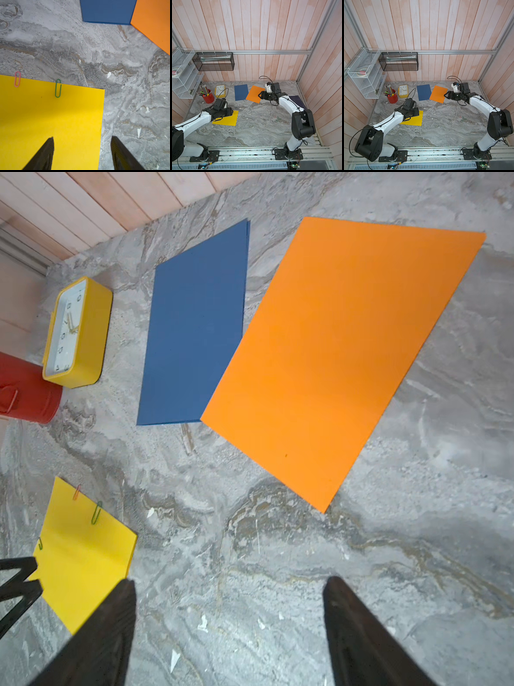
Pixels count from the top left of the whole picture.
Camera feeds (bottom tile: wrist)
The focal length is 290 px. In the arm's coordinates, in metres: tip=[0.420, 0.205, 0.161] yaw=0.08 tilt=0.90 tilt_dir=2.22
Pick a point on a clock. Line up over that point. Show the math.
Clock: at (77, 333)
Spot straight below the gripper: (347, 549)
Error right in the picture ≈ -0.338 m
Error up in the picture ≈ 0.254 m
Picture right, in the arm's axes = (cos(yaw), sin(yaw)) = (cos(0.08), sin(0.08)) = (0.997, 0.080)
Picture up, in the arm's axes = (-sin(yaw), cos(yaw)) = (-0.080, 0.997)
Move = error right × picture right + error up × picture up = -0.338 × (0.997, 0.080) + 0.254 × (-0.080, 0.997) = (-0.357, 0.226) m
Goal = tip + move = (0.420, 0.205) + (-0.357, 0.226) = (0.063, 0.431) m
Distance to move = √((-0.357)² + 0.226²) = 0.423 m
Lined up to begin with (within 0.02 m)? 0.423 ≥ 0.02, so no
